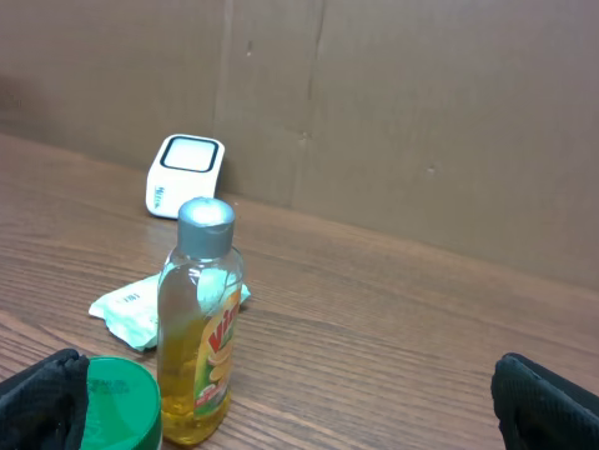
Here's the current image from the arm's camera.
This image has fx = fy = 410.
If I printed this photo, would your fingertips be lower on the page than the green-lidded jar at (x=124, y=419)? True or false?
false
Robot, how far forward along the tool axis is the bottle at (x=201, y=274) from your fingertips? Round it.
12 centimetres
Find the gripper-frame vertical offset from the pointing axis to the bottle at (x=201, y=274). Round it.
down 5 centimetres
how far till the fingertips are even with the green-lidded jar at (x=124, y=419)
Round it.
6 centimetres
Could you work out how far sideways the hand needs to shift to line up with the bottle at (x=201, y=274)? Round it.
left 5 centimetres
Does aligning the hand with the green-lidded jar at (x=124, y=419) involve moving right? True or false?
false
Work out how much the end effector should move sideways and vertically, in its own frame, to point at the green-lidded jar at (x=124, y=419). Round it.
left 8 centimetres, down 9 centimetres
